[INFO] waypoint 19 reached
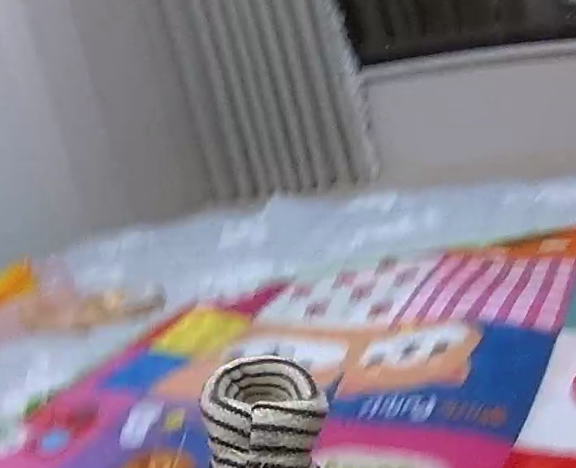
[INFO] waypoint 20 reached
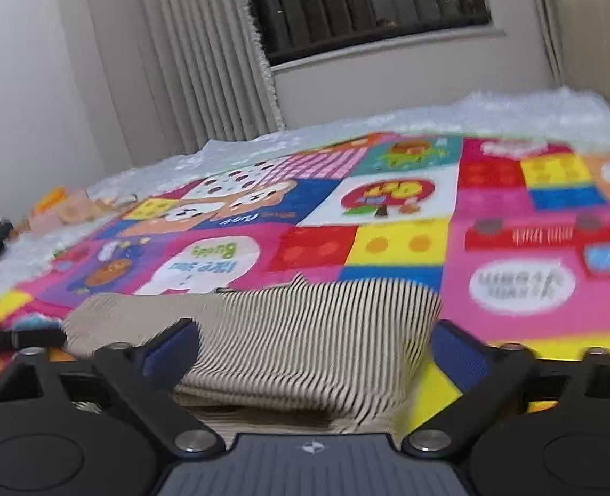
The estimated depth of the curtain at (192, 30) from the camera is six feet.
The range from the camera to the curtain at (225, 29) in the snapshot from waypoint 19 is seven feet.
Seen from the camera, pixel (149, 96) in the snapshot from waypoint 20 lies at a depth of seven feet.
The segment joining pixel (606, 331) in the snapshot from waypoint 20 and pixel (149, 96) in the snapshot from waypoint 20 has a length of eight feet.
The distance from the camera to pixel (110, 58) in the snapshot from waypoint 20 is six feet.
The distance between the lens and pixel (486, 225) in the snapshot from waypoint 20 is one foot.
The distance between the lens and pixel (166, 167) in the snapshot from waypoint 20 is four feet.
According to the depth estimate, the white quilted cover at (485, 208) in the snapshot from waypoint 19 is three feet from the camera.
